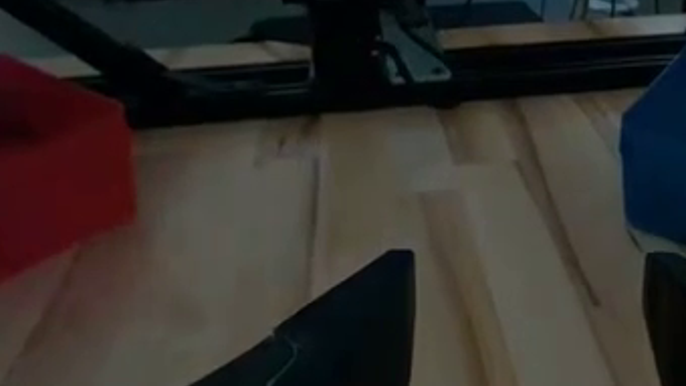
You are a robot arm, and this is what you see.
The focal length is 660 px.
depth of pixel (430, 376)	11.7 inches
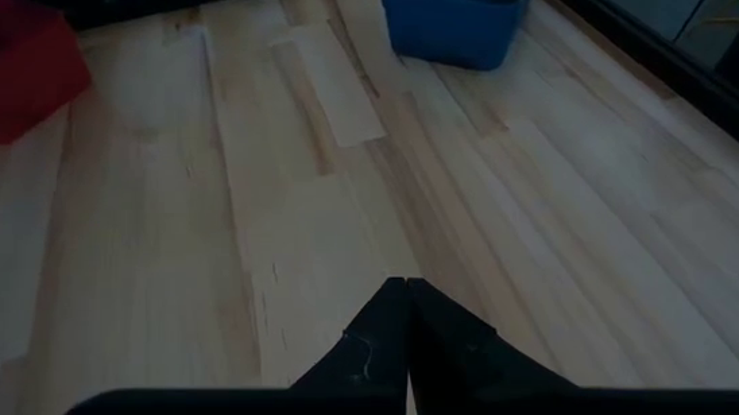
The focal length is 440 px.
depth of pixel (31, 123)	15.7 inches
